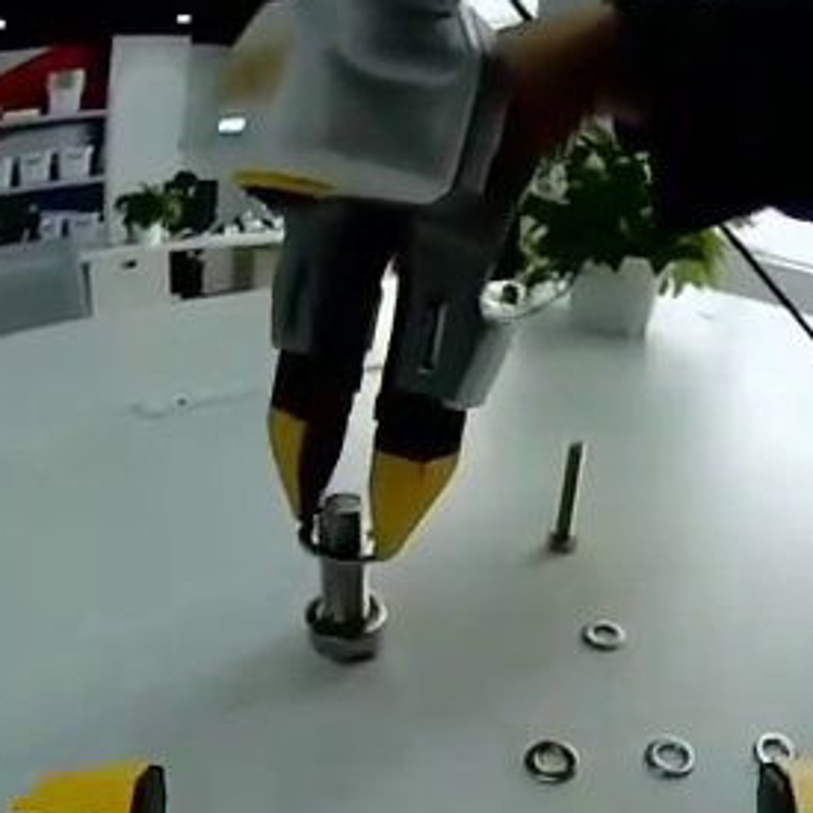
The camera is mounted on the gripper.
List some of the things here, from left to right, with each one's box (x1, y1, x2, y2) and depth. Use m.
- white storage bin: [47, 68, 86, 115], 3.402 m
- green potted plant: [115, 183, 183, 245], 2.765 m
- green potted plant: [517, 124, 724, 337], 0.793 m
- thin metal bolt: [550, 440, 585, 553], 0.335 m

